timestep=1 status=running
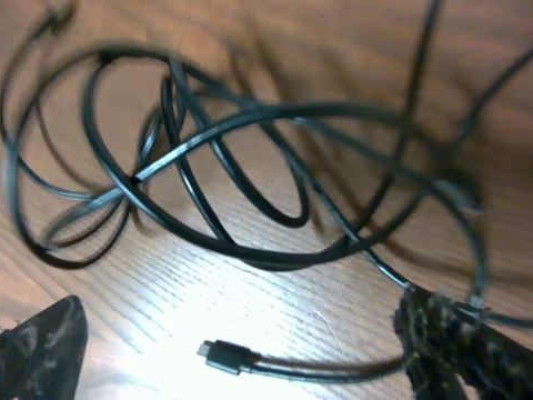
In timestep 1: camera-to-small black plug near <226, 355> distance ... 20 centimeters
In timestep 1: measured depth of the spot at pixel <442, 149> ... 18 centimeters
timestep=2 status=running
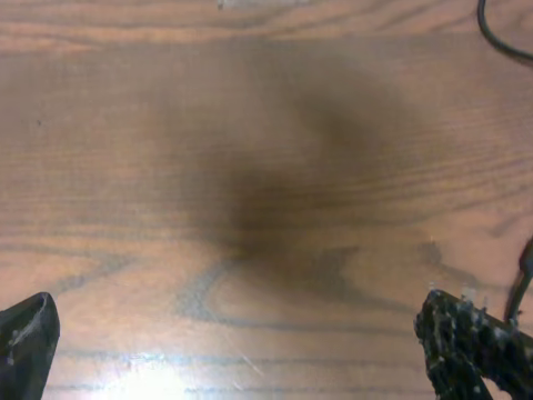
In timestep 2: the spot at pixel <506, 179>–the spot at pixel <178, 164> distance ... 25 centimeters
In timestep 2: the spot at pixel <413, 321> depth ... 25 centimeters
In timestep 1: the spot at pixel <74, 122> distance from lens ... 23 centimeters
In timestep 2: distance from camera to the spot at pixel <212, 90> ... 29 centimeters
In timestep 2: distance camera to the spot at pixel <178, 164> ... 27 centimeters
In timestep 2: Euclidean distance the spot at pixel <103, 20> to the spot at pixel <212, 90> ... 12 centimeters
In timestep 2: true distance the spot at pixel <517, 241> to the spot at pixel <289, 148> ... 18 centimeters
